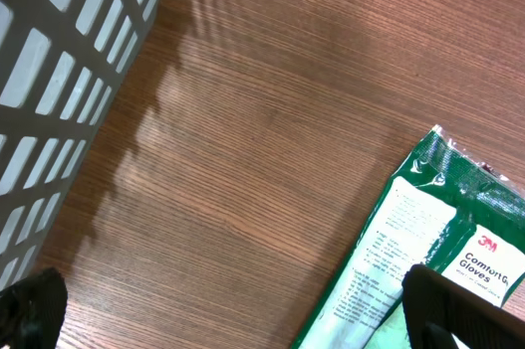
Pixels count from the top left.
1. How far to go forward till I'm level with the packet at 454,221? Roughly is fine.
The axial distance from the jaws to the packet at 454,221 is 13cm.
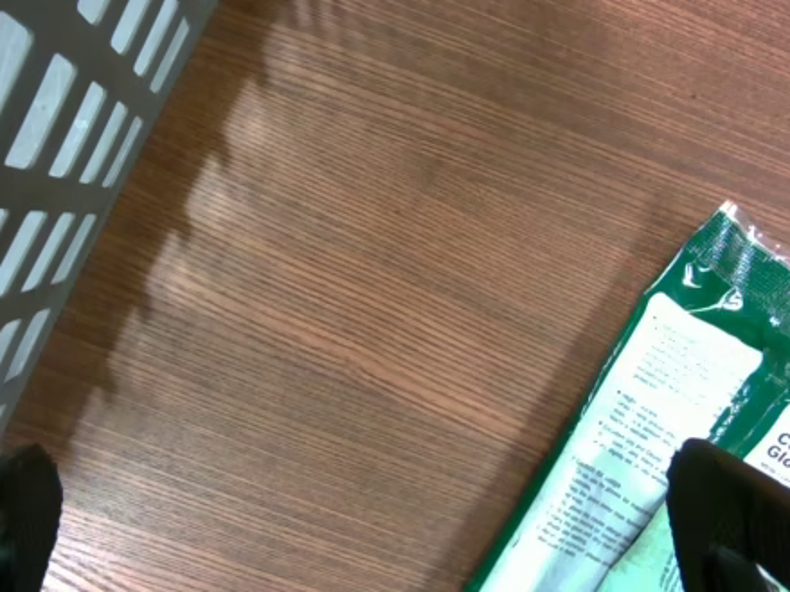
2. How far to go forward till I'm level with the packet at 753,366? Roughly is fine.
The axial distance from the jaws to the packet at 753,366 is 13cm.
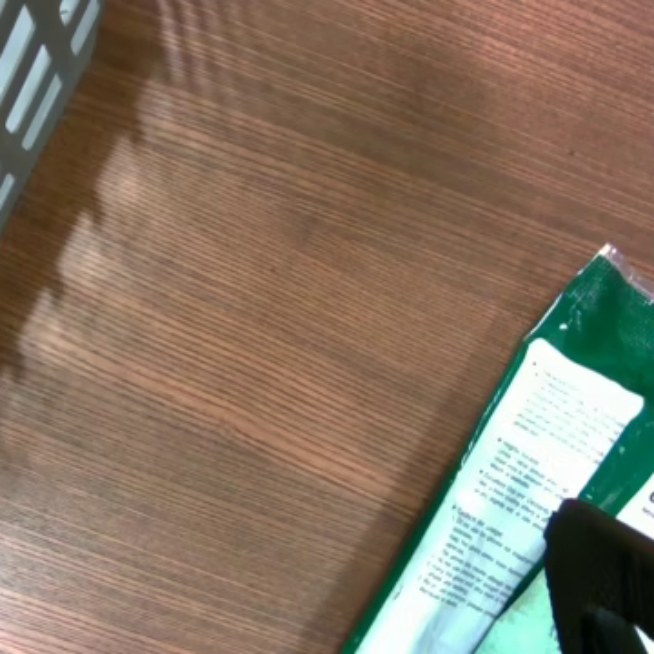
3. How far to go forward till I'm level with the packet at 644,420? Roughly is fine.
The axial distance from the jaws to the packet at 644,420 is 13cm.
